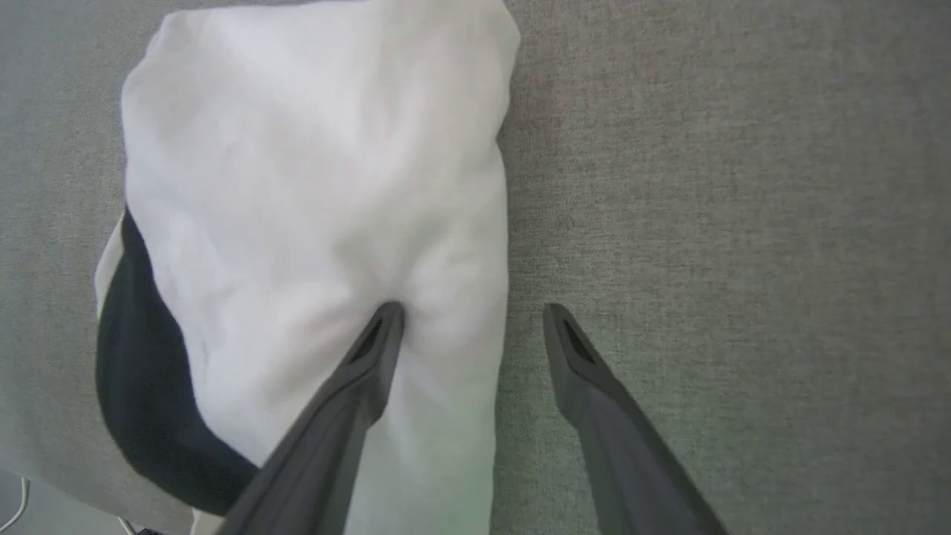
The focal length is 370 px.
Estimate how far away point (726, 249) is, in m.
0.120
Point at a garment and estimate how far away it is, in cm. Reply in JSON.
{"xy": [315, 110], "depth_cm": 11.1}
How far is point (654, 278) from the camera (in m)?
0.125
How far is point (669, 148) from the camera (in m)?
0.128
